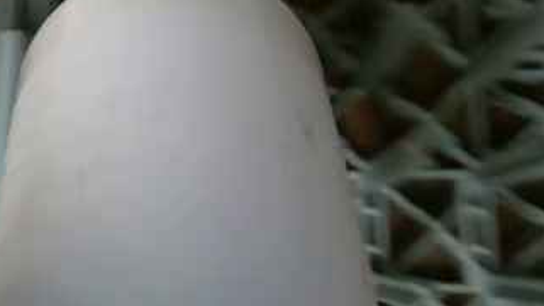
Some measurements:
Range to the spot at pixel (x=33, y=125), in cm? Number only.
8.4
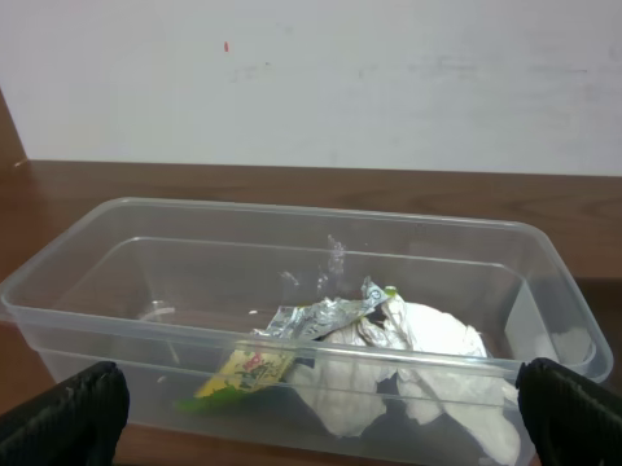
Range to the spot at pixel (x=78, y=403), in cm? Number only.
7.9
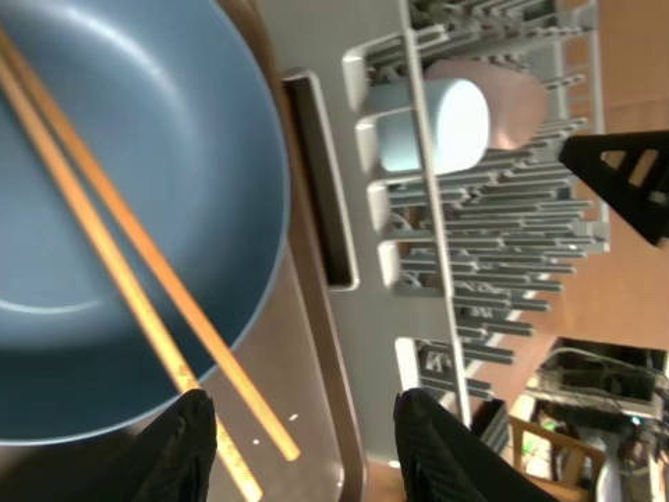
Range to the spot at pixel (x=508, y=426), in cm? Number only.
60.1
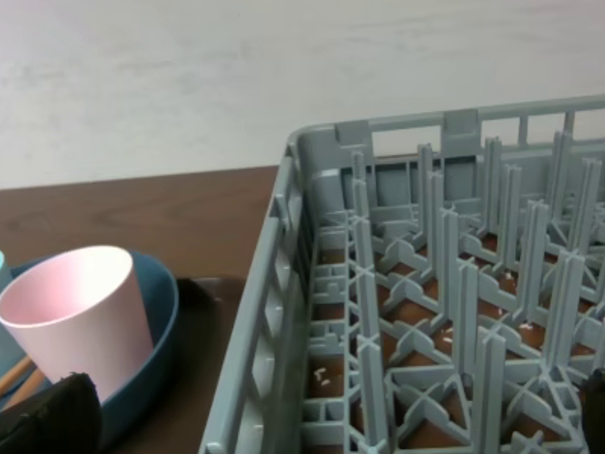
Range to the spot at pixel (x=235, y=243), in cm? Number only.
48.2
